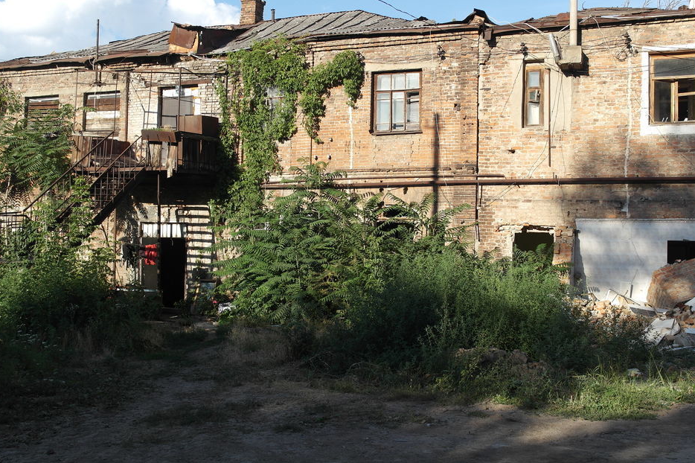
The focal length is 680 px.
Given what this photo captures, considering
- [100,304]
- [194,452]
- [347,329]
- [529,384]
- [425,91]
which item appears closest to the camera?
[194,452]

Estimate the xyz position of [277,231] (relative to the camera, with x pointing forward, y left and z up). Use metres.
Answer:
(14.96, 1.51, 0.00)

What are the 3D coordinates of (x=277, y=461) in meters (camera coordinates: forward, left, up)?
(6.56, 0.66, -2.17)

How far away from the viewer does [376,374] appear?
9.64 m

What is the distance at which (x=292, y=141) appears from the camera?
1680 centimetres

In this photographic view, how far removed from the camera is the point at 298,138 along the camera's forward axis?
16717mm

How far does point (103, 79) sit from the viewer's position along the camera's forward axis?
18.4m

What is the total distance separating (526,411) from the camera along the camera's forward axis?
8.07 meters

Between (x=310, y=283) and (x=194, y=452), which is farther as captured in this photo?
(x=310, y=283)

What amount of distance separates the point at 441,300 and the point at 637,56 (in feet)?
24.8

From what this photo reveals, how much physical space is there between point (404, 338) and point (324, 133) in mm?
7521

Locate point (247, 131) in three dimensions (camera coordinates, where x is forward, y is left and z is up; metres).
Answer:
(16.96, 2.48, 2.49)

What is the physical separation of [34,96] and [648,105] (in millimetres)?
15802

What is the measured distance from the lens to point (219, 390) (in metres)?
9.71

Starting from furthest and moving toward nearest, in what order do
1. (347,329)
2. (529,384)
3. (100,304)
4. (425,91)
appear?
(425,91), (100,304), (347,329), (529,384)

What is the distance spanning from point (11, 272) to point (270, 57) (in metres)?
7.67

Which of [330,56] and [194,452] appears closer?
[194,452]

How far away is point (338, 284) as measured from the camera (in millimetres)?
13973

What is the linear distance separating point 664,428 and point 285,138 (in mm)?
11580

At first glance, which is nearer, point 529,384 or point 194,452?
point 194,452

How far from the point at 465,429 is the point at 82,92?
49.9 feet

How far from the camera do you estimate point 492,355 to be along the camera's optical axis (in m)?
9.51

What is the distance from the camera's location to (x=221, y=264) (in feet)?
51.6
